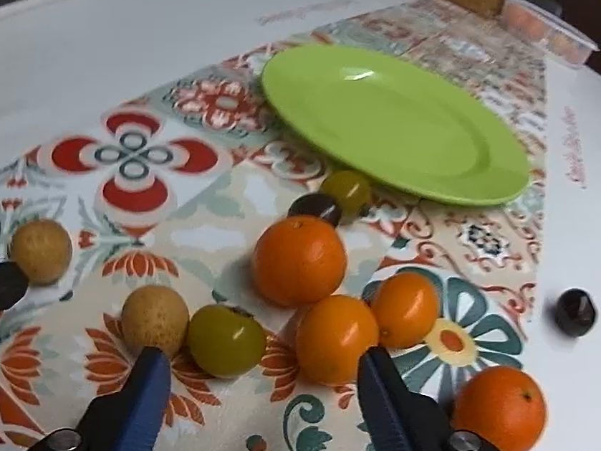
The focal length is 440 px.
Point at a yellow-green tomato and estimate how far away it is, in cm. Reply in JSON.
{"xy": [227, 339], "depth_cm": 15.1}
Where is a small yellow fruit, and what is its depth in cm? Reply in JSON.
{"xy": [155, 317], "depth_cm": 15.0}
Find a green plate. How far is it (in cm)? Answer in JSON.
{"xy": [386, 116], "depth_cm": 33.0}
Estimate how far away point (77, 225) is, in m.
0.202
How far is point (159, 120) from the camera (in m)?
0.277
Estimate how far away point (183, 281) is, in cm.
19.0
